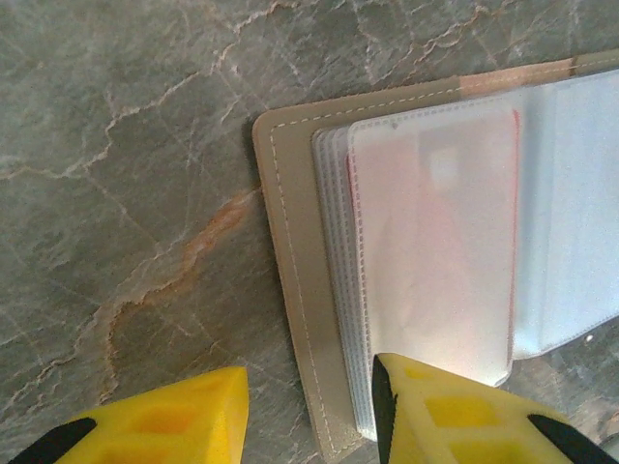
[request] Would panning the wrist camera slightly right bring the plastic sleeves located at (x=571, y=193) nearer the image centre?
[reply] Yes
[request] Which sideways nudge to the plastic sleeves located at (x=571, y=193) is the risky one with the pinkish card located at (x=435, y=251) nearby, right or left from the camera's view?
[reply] Left
